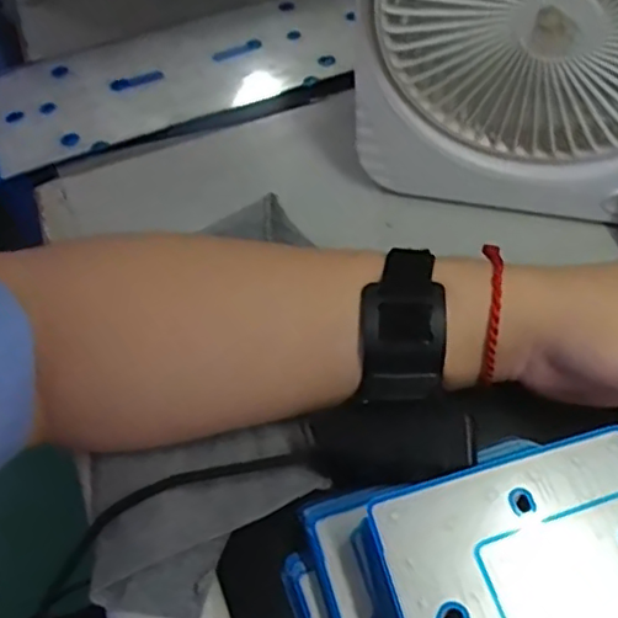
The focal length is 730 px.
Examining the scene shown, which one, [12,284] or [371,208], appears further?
[371,208]

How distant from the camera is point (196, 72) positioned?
546 millimetres

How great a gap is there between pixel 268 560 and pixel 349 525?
1.67 inches

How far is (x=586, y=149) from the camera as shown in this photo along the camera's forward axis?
1.295 feet

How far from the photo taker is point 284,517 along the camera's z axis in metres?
0.334

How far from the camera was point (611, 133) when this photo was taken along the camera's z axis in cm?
38.4

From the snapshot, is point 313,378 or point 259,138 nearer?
point 313,378

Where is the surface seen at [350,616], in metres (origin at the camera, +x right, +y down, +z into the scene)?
(0.017, 0.127, 0.293)

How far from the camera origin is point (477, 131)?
0.405 metres

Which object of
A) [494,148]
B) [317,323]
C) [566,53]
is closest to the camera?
[317,323]

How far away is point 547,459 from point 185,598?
0.169 meters

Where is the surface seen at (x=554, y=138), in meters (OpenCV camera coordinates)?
(0.133, -0.091, 0.394)

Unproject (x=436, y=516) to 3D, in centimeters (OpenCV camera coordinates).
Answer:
(5.0, 8.1, 27.7)

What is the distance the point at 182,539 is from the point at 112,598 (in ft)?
0.132

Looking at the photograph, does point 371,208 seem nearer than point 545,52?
No

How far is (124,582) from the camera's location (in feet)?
1.069

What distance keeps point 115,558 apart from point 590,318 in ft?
0.771

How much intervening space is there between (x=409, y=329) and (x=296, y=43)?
0.316 meters

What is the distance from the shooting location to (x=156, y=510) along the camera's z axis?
0.340m

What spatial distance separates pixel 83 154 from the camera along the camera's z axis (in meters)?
0.507

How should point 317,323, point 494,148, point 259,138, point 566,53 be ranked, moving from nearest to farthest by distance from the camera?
1. point 317,323
2. point 566,53
3. point 494,148
4. point 259,138

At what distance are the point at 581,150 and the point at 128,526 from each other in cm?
30.3

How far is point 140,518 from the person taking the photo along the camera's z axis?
340mm
